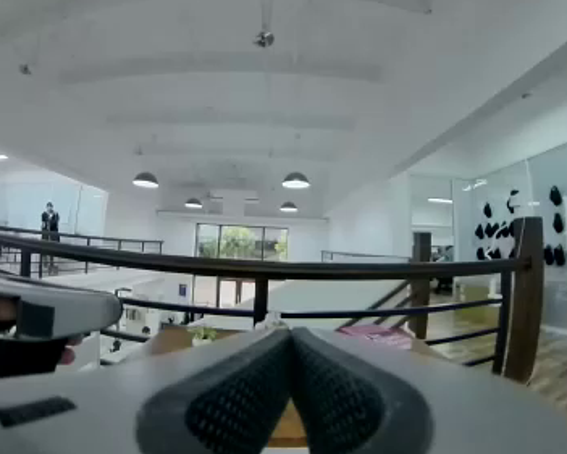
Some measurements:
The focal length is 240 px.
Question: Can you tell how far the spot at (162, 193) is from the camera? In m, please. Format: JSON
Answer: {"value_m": 6.00}

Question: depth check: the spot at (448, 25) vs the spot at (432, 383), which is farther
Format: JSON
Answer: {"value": "spot at (448, 25)"}

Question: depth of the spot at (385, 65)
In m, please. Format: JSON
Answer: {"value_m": 2.93}

